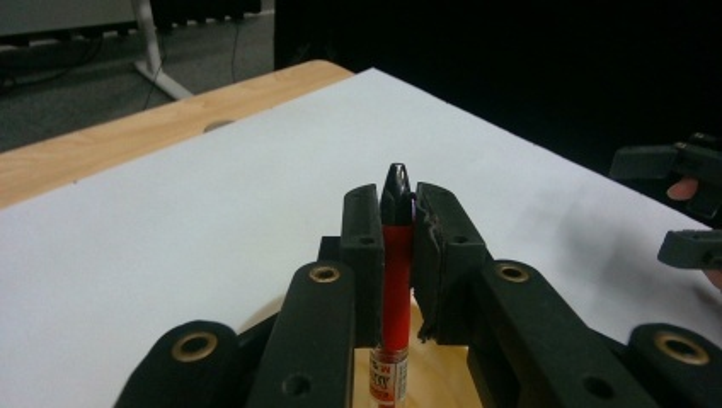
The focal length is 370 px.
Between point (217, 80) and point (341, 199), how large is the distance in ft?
5.52

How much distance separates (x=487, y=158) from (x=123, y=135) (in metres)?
0.39

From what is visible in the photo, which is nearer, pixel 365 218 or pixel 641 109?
pixel 365 218

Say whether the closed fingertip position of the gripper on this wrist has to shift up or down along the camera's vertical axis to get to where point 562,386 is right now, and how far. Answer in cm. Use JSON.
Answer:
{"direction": "down", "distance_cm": 1.6}

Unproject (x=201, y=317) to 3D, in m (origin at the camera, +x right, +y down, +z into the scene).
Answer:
(-0.096, 0.068, 0.223)

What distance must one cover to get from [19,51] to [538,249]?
2.20 meters

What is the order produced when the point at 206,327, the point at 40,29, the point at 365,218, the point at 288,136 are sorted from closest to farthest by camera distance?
the point at 206,327, the point at 365,218, the point at 288,136, the point at 40,29

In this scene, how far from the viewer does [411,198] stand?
0.11 metres

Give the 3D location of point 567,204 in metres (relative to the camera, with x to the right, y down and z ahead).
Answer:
(0.213, 0.000, 0.380)

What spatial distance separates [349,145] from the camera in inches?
15.30

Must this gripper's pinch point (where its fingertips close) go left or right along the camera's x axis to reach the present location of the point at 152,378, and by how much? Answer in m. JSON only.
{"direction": "left", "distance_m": 0.039}

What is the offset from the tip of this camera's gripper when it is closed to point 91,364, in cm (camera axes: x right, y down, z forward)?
(-15.2, 7.7, 7.9)

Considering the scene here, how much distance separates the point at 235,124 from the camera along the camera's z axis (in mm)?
379

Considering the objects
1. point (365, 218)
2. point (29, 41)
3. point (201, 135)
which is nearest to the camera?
point (365, 218)

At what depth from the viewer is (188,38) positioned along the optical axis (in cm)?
203.9

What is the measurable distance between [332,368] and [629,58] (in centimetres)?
87.1

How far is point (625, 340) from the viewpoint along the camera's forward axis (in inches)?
10.44

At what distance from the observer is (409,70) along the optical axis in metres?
1.12

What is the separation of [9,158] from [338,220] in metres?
0.29

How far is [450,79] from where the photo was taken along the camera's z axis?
1.01 m

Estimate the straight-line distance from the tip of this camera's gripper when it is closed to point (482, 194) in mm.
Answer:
277

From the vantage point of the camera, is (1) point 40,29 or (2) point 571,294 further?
(1) point 40,29

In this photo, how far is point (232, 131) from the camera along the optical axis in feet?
1.21

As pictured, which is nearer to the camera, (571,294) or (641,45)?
(571,294)

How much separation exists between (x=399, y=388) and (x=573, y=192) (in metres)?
0.37

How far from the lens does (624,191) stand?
42.1cm

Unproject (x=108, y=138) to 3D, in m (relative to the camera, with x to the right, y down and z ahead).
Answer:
(-0.248, -0.065, 0.359)
